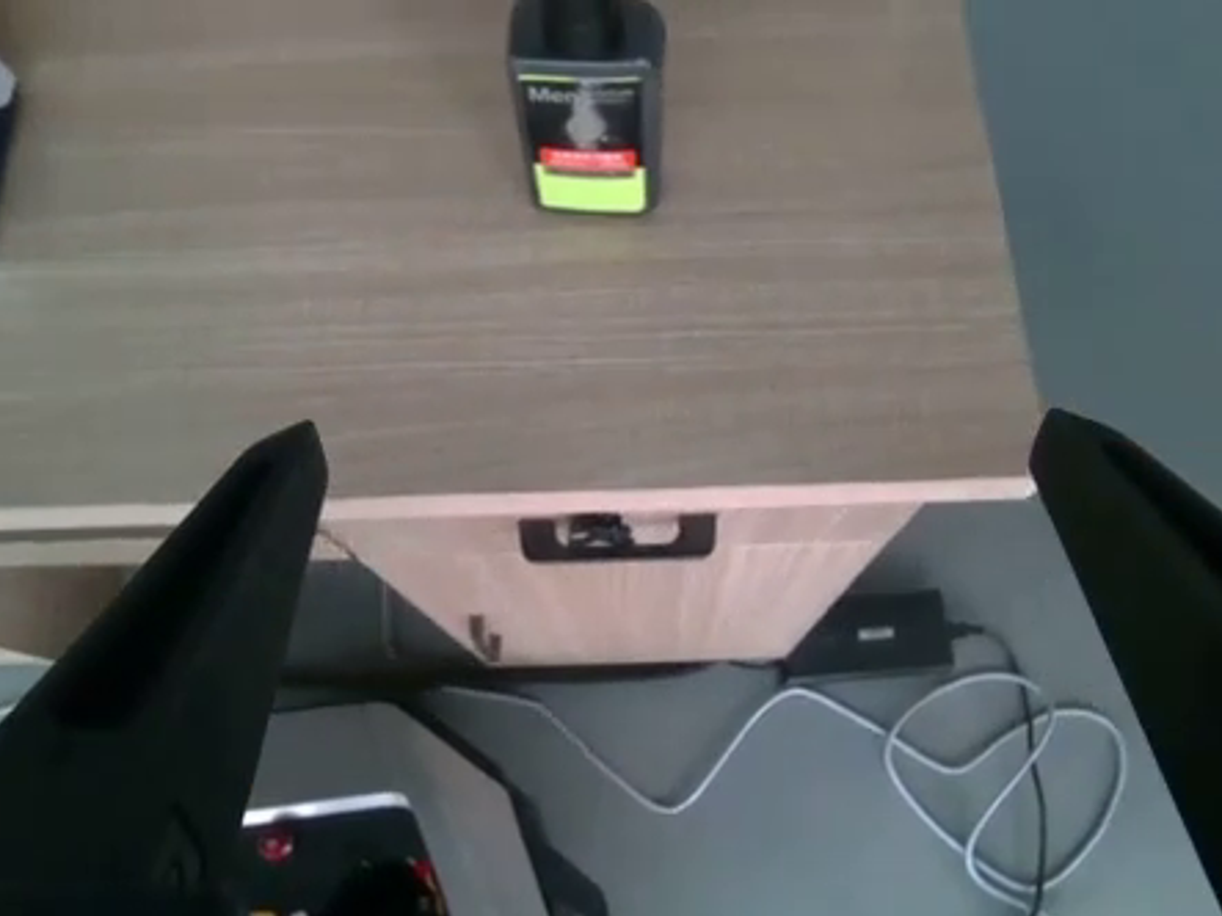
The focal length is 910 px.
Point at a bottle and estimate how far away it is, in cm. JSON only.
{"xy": [586, 42], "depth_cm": 35.5}
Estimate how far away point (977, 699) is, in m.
1.076
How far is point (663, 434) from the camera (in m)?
0.418
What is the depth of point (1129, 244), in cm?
127.6
